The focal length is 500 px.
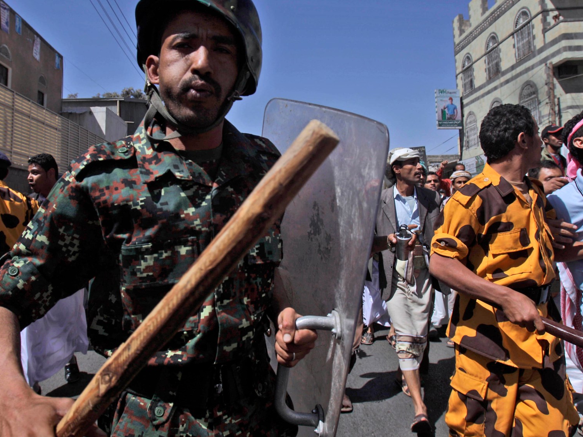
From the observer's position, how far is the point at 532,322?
2028 mm

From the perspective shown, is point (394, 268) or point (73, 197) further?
point (394, 268)

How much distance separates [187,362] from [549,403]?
5.77 ft

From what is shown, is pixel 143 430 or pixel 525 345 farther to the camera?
pixel 525 345

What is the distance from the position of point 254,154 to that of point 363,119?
536 mm

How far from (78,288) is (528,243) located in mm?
1944

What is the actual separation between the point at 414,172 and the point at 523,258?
259 cm

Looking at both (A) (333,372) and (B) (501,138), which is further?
(B) (501,138)

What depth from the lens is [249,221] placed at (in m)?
0.70

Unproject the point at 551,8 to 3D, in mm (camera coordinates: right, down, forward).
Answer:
(13102, -10598, 24899)

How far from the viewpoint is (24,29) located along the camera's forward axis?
20.8 metres

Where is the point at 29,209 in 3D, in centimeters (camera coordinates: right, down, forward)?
(-237, -9, 450)

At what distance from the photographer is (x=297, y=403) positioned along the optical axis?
1.51m

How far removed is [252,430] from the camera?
1.30m

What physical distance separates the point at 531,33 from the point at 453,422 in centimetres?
2812

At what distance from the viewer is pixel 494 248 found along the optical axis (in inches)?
92.3

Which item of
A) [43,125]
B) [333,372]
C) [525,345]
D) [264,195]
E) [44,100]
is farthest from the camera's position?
[44,100]

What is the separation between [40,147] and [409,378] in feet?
58.6

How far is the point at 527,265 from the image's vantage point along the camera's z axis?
2297mm

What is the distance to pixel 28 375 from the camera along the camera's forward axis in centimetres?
348

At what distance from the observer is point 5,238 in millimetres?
4134

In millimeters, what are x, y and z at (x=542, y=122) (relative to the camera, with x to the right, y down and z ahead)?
(12251, -4689, 24270)

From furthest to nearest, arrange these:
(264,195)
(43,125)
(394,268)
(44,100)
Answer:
(44,100), (43,125), (394,268), (264,195)
